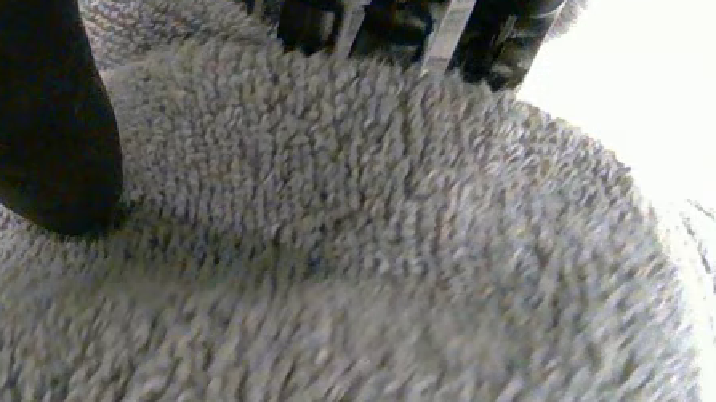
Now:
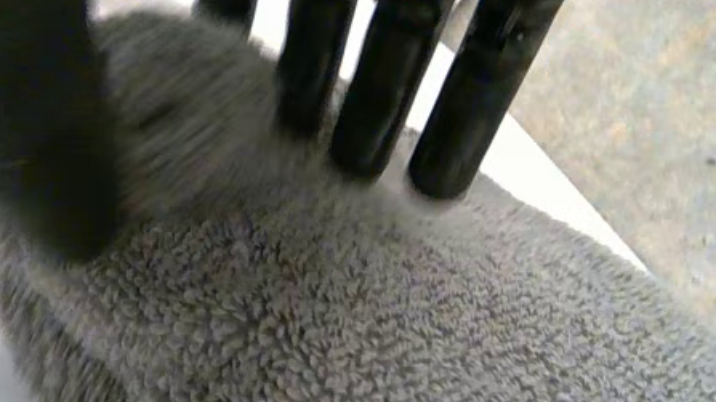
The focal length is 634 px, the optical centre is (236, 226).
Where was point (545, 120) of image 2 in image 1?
out of view
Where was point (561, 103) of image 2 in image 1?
out of view
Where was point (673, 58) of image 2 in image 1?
out of view
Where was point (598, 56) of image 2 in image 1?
out of view
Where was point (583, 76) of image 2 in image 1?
out of view
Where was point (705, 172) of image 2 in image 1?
out of view
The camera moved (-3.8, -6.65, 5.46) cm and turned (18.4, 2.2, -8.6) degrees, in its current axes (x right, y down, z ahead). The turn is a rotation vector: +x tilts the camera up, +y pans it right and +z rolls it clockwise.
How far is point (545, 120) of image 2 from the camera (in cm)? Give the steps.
Same point in image 1: out of view, so can't triangulate
Estimated depth ≈ 69.1 cm
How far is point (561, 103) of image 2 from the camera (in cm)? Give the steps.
Same point in image 1: out of view, so can't triangulate
Estimated depth ≈ 67.9 cm
